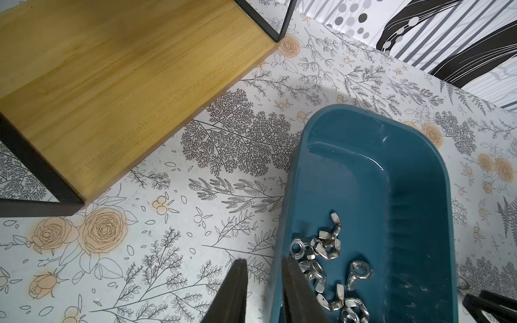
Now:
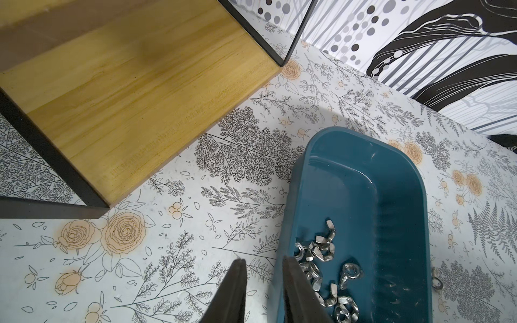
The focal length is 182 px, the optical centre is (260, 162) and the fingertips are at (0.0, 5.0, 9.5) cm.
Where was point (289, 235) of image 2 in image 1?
[284, 231]
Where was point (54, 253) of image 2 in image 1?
[27, 254]
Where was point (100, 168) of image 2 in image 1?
[74, 160]
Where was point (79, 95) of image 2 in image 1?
[50, 81]
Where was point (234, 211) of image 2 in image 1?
[225, 204]
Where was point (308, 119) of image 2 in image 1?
[309, 101]
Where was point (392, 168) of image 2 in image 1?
[407, 152]
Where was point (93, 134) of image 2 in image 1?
[66, 124]
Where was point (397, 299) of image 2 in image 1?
[414, 302]
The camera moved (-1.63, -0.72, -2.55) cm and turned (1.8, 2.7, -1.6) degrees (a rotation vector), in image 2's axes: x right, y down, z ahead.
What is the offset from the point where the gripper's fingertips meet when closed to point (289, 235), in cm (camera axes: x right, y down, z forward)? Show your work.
Same point in image 1: (284, 231)
Lens distortion: small
Without the rotation = (284, 231) rotated by (-1.8, -2.7, 1.6) degrees = (274, 238)
Shift in x = 274 - 289 = -15 px
Pixels from centre = 274 - 260 = 14 px
Depth = (focal length * move right - pixels from centre * move ahead) / shift = (182 * (-1.63) - 14 * (-2.55)) / (-15) = (-296.66 - (-35.7)) / (-15) = -260.96 / (-15) = 17.4 cm
Right of the camera ~ 2.8 cm
Down from the camera ~ 6.6 cm
Offset = (right, down, depth) - fingertips = (2.8, 6.6, 17.4) - (0.0, 5.0, 9.5) = (2.8, 1.6, 7.9) cm
Between the fingers? no
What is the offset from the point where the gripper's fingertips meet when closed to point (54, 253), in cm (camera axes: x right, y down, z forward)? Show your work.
Same point in image 1: (27, 254)
Lens distortion: small
Without the rotation = (27, 254) rotated by (-1.8, -2.7, 1.6) degrees = (-4, 260)
Shift in x = -4 - 54 = -58 px
Pixels from centre = -4 - 260 = -264 px
Depth = (focal length * move right - pixels from centre * move ahead) / shift = (182 * (-1.63) - (-264) * (-2.55)) / (-58) = (-296.66 - 673.2) / (-58) = -969.86 / (-58) = 16.7 cm
Right of the camera ~ -19.0 cm
Down from the camera ~ 7.9 cm
Offset = (right, down, depth) - fingertips = (-19.0, 7.9, 16.7) - (0.0, 5.0, 9.5) = (-19.0, 2.9, 7.2) cm
Between the fingers? no
